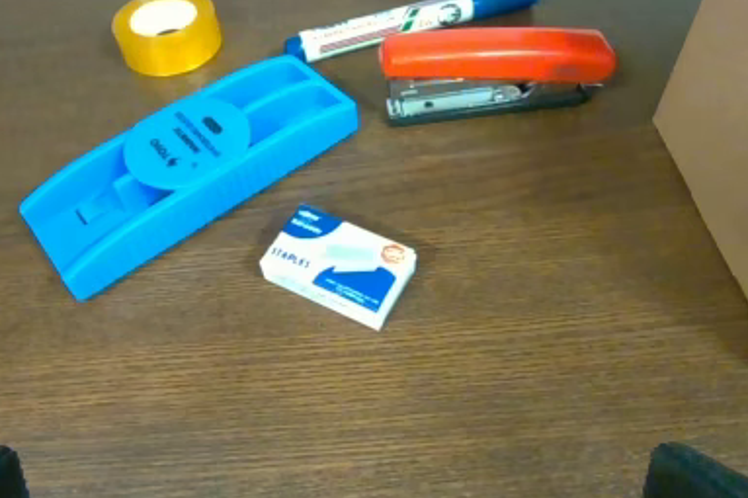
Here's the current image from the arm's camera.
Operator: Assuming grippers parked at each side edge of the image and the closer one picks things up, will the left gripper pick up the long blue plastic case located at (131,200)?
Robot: yes
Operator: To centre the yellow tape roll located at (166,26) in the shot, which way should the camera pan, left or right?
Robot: left
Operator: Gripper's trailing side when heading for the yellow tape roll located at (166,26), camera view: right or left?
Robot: right
